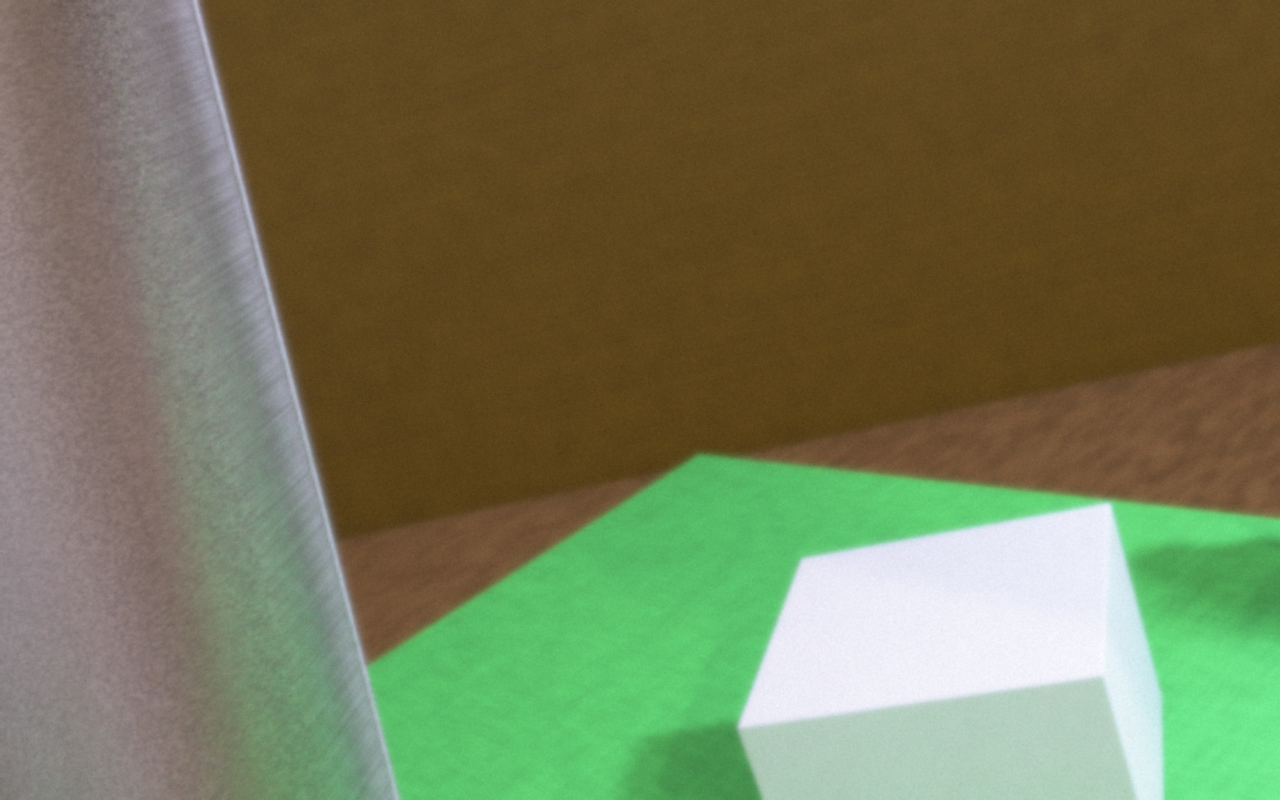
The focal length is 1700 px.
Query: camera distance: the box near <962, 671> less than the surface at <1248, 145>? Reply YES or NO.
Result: YES.
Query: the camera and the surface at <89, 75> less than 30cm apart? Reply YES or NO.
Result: YES.
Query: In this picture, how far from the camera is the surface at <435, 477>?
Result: 387.4cm.
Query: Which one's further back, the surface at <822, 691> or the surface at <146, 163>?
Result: The surface at <822, 691>.
